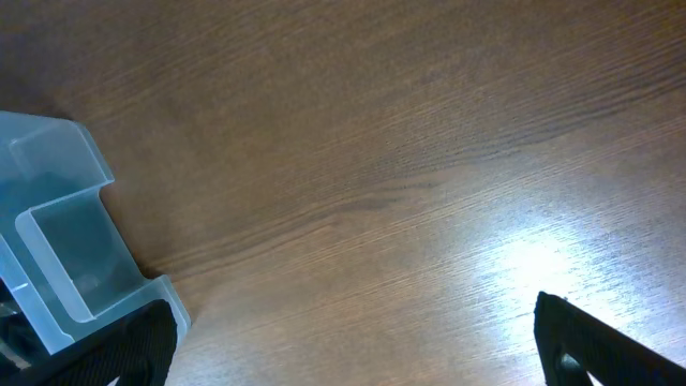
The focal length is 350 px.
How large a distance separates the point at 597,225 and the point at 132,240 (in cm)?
43.9

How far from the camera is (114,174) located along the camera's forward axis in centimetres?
33.0

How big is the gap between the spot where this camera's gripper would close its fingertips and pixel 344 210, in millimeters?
229

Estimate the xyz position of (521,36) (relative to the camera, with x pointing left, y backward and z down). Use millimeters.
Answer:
(-151, -286, -128)

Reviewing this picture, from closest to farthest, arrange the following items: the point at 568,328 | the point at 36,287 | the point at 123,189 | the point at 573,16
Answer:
1. the point at 568,328
2. the point at 36,287
3. the point at 573,16
4. the point at 123,189

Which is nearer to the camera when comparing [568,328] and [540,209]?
[568,328]

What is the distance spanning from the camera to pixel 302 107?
308mm

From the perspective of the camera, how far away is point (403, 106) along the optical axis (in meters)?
0.303

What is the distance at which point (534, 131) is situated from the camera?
30.0 centimetres

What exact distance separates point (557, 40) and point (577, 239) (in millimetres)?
175

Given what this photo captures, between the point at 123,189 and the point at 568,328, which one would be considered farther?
the point at 123,189

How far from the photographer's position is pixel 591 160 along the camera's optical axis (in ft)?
0.988

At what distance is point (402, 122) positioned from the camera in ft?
1.001

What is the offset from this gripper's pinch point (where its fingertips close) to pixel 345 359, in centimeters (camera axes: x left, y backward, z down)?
(-0.6, -25.7, 13.6)

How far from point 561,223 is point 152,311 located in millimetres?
336

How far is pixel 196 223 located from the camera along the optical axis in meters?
0.334

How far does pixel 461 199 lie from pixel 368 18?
177 millimetres

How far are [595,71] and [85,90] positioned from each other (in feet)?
1.471

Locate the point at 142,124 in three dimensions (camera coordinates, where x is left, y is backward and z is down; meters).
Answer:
(0.183, -0.319, -0.062)

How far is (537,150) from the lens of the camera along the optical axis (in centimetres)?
30.2

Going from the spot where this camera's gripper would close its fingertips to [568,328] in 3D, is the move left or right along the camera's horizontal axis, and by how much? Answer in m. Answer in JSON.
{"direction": "right", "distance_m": 0.053}

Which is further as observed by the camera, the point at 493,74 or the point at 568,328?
the point at 493,74

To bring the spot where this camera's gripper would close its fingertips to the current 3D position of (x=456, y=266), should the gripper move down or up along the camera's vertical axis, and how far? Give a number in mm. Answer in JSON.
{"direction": "down", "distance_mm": 35}

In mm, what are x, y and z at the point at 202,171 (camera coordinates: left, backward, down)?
(129, -324, -19)

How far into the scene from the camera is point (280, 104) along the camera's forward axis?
30.9 cm

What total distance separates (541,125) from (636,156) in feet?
0.283

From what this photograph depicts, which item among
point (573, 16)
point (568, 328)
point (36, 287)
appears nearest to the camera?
point (568, 328)
